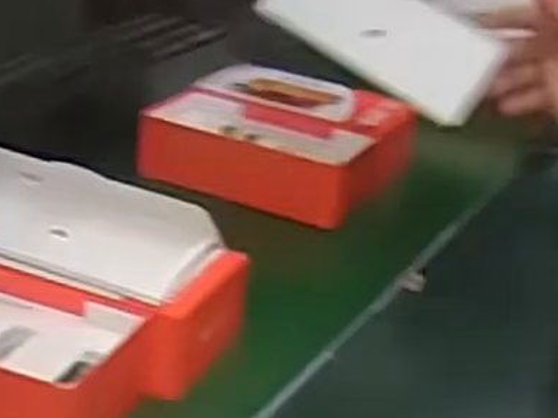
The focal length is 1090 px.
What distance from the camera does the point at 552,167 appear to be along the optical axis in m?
0.989

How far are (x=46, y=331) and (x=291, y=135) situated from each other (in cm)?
37.1

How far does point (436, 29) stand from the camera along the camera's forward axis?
0.792 metres

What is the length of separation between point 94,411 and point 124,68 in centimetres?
71.4

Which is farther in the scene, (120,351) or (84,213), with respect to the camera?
(84,213)

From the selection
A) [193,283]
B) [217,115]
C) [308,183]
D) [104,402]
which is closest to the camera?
[104,402]

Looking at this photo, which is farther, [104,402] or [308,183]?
[308,183]

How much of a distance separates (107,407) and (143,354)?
0.036 meters

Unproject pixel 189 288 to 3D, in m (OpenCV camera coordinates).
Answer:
(-0.051, 0.045, 0.619)

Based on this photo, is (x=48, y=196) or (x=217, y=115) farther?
(x=217, y=115)

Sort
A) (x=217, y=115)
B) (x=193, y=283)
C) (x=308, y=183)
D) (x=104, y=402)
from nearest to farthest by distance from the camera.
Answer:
(x=104, y=402) < (x=193, y=283) < (x=308, y=183) < (x=217, y=115)

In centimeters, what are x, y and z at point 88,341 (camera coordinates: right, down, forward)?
(-10.5, 7.3, 60.0)

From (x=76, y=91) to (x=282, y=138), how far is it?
35.3 cm

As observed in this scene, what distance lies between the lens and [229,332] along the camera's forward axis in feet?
2.170

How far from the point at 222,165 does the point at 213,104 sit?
0.094 meters

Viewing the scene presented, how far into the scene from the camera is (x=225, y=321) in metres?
0.649

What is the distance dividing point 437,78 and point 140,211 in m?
0.253

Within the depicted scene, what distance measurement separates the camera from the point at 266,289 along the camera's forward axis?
863 mm

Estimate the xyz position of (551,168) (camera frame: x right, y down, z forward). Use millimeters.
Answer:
(245, -36, 990)

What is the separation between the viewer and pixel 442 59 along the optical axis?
78.6 centimetres

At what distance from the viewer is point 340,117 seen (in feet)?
3.062

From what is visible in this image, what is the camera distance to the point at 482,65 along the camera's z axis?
2.551 feet

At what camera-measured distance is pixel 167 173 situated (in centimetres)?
87.6
